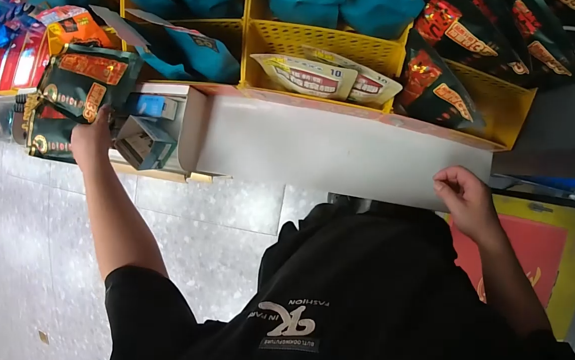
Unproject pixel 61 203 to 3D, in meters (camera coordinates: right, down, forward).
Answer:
(-1.422, 0.111, 1.543)

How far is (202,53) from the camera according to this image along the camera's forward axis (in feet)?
1.447

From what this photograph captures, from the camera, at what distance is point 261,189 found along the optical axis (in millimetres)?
1419

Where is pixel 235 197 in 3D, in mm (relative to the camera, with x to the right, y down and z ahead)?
(-248, 80, 1449)

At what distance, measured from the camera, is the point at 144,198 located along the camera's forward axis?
1.517 metres

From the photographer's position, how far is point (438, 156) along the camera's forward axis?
554 millimetres

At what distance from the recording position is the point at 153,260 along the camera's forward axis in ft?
1.230

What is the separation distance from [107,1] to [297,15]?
16.71 inches

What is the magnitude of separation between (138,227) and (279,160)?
0.303 metres

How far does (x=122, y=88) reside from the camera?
0.495 metres

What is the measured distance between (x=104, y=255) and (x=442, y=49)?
21.75 inches

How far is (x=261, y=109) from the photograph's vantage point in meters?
0.598

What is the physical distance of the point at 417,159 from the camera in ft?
1.833

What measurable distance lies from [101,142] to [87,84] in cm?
16.5

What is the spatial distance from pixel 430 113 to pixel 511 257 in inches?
10.54

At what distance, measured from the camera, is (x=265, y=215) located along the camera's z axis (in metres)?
1.431

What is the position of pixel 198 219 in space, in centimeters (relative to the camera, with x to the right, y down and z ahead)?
(-43.8, 18.7, 145.9)
